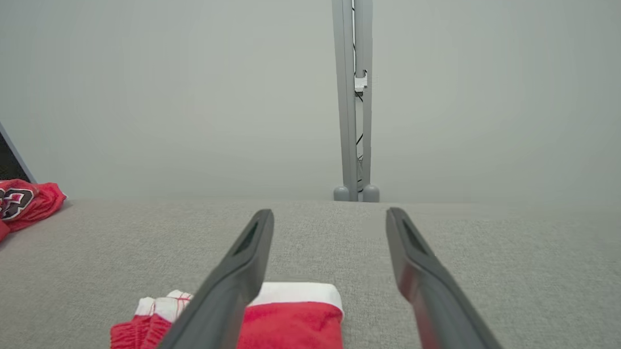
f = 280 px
I need the depth offset of pixel (446, 166) relative to the garment at (298, 334), please. Use cm.
44.6
Is pixel (458, 236) or pixel (246, 278) the nearer one?
pixel (246, 278)
Compute the depth of pixel (584, 45) in camera coordinates. Use cm.
44.8
Tell me how far into the scene pixel (282, 227) sits, measured from the camera. Use cm.
34.6
